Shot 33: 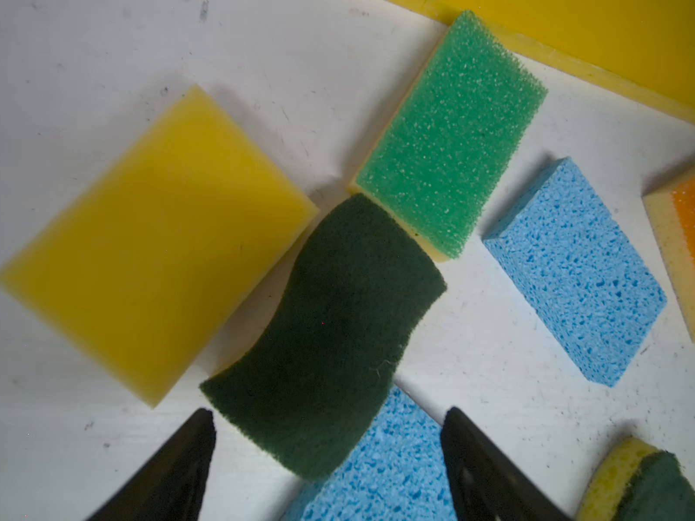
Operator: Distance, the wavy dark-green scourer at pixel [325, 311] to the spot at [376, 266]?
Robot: around 3.1 centimetres
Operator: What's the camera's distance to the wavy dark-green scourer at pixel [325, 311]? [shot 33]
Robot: around 13.2 centimetres
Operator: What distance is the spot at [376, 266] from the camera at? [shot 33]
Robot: around 14.1 centimetres
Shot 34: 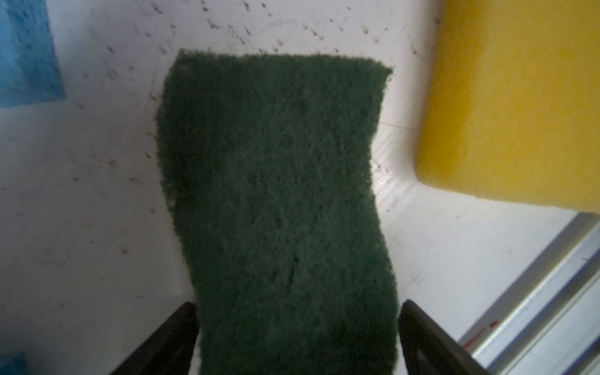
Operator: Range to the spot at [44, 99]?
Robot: around 8.3 centimetres
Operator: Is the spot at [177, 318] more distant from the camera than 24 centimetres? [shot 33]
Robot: no
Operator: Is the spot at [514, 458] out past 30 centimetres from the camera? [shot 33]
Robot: no
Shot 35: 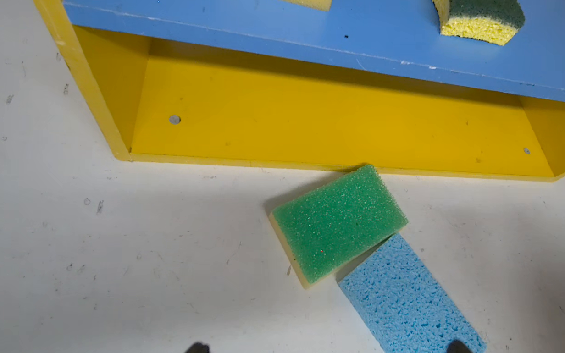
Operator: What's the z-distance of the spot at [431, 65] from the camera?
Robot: around 20.0 centimetres
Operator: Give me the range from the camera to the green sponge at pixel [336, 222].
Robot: around 27.4 centimetres
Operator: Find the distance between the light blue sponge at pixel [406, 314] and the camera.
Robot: around 25.2 centimetres
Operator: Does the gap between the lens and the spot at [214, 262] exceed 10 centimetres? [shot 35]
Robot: yes
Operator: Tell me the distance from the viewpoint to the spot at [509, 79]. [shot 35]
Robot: around 21.0 centimetres
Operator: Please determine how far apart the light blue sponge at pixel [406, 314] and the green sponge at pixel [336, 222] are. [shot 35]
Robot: around 9.5 centimetres
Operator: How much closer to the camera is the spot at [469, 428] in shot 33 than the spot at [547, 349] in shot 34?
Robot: 2.6 centimetres
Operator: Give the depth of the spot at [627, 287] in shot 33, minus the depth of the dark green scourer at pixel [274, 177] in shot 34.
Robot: 13.4 centimetres
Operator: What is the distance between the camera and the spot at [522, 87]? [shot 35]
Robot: around 21.6 centimetres
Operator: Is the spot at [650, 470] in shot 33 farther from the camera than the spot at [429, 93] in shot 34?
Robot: yes
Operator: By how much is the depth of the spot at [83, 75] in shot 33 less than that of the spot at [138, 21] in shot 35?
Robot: 5.1 centimetres
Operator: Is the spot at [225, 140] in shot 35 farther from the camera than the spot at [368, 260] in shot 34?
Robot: yes
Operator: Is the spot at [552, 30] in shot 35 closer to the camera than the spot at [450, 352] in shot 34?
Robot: no
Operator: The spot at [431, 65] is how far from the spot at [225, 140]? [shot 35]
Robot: around 18.8 centimetres
